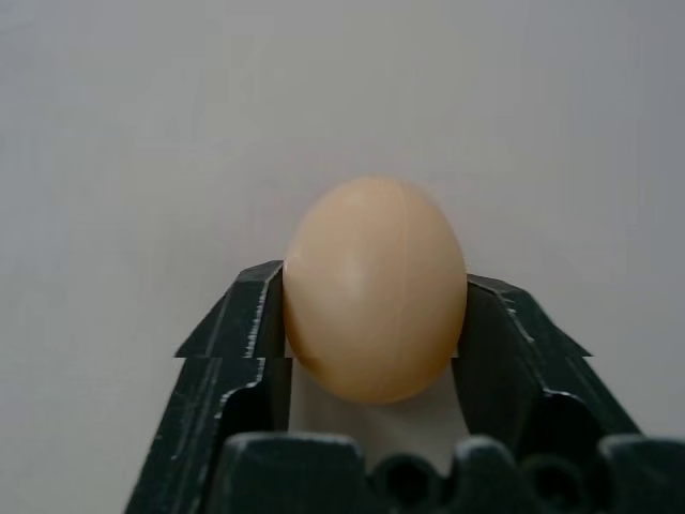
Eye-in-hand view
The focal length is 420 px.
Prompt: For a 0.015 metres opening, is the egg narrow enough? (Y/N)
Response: N

